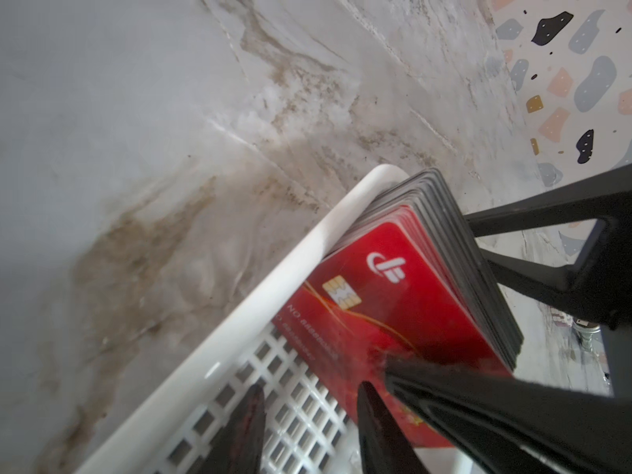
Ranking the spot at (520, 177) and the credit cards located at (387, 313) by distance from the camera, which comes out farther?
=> the spot at (520, 177)
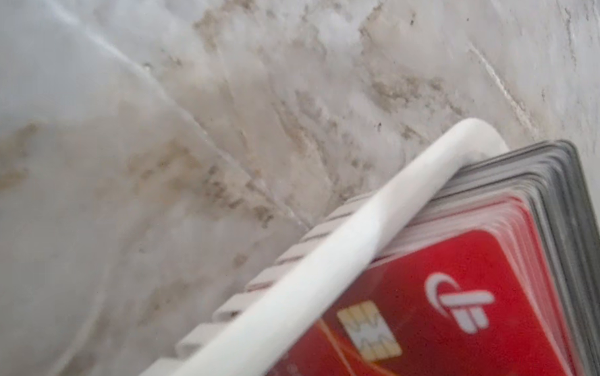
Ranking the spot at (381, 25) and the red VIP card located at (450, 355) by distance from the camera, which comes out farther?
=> the spot at (381, 25)
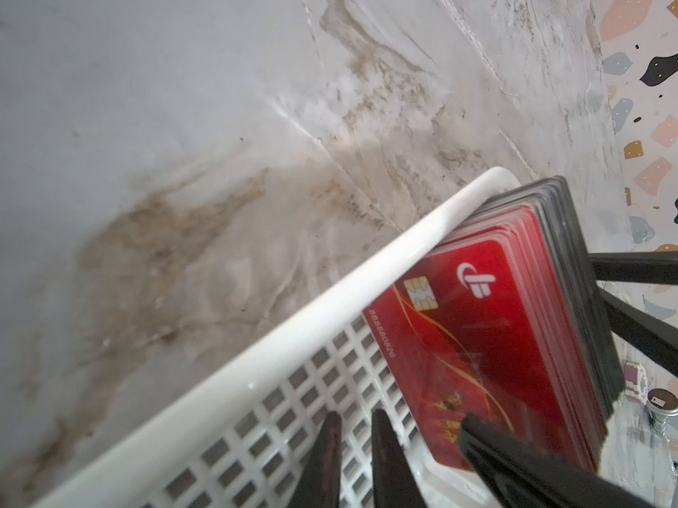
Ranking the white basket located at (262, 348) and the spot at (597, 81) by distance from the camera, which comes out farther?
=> the spot at (597, 81)
